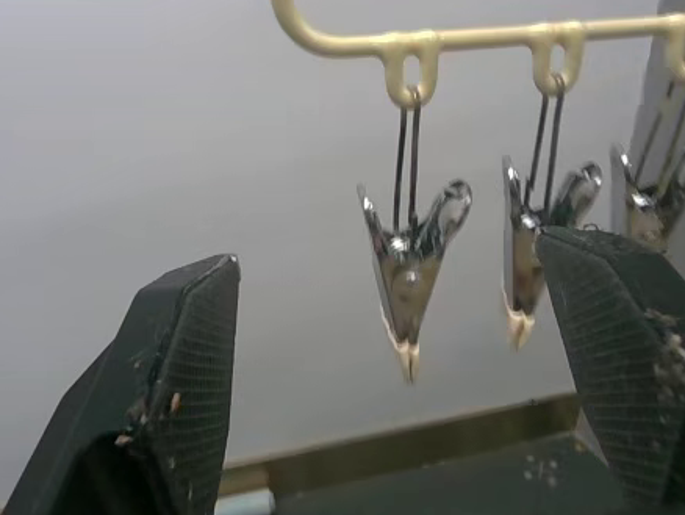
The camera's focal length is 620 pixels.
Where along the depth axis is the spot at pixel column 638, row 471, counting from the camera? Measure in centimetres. approximately 7.5 cm
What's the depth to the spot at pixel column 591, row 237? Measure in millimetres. approximately 93 mm
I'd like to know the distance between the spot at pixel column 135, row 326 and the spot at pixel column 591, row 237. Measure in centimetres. approximately 6.7 cm
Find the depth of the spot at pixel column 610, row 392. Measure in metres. approximately 0.081 m
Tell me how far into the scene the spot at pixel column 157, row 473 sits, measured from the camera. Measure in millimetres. approximately 68 mm
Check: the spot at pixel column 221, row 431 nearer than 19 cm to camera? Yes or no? yes
